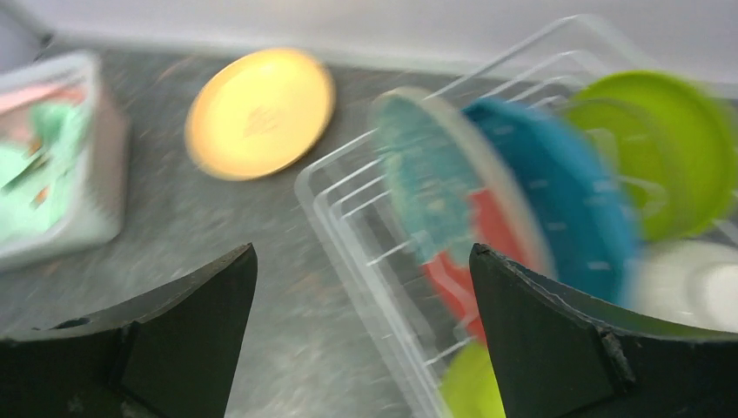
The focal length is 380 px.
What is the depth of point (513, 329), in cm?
10.7
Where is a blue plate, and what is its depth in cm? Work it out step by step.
Position in the image: (580, 206)
Endpoints: (515, 103), (622, 291)
Size in the image = √((622 − 515)² + (291 − 103)²) = 216 px
Physical size ≈ 13.0 cm
Distance from the camera = focal length × physical size / size in the image = 380 × 13.0 / 216 = 22.9 cm
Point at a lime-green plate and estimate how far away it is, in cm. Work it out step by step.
Position in the image: (690, 117)
Endpoints: (621, 72), (717, 219)
Size in the image = √((717 − 621)² + (219 − 72)²) = 176 px
Physical size ≈ 13.1 cm
Distance from the camera = focal length × physical size / size in the image = 380 × 13.1 / 176 = 28.3 cm
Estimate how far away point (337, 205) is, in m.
0.448
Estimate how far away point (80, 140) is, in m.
0.419
